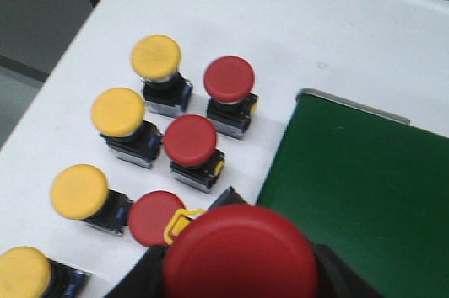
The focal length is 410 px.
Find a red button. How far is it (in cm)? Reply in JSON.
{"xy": [240, 268], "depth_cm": 10.0}
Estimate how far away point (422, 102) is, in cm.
37.2
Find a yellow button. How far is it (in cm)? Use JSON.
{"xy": [19, 276], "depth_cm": 26.1}
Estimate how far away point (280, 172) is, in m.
0.283
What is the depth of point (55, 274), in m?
0.282
